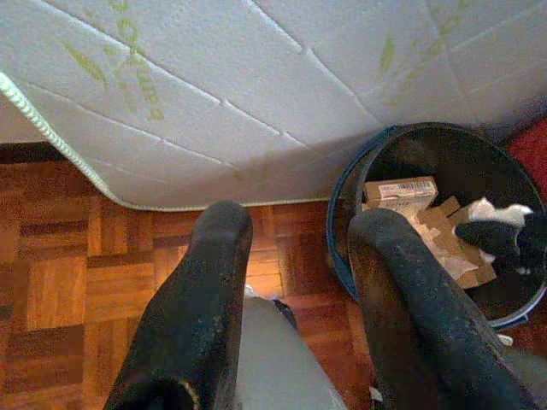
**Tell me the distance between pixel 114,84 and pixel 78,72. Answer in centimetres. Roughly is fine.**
3 cm.

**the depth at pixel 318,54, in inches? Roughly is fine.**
13 in.

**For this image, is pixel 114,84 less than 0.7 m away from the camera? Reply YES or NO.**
YES.

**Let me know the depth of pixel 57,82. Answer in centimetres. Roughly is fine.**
33 cm.

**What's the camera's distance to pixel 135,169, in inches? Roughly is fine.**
20 in.

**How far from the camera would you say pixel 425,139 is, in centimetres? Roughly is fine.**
52 cm.

